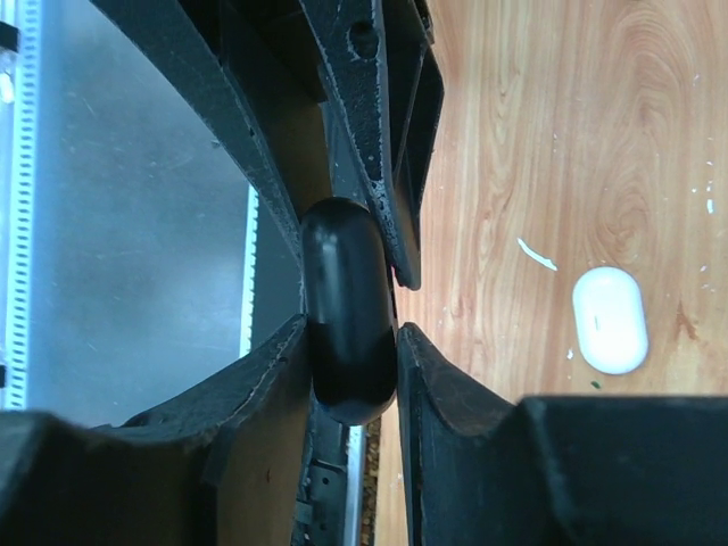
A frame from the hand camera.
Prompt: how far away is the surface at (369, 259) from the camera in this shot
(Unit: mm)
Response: 132 millimetres, roughly.

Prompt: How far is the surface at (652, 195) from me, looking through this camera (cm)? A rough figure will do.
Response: I'd say 31 centimetres.

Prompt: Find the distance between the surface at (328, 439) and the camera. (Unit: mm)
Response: The surface at (328, 439) sits about 416 millimetres away.

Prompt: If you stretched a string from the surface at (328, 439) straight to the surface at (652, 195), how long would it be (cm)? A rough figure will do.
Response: Roughly 31 centimetres in a straight line.

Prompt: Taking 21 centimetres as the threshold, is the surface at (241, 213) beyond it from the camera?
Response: yes

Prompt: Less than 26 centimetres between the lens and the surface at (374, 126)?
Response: yes

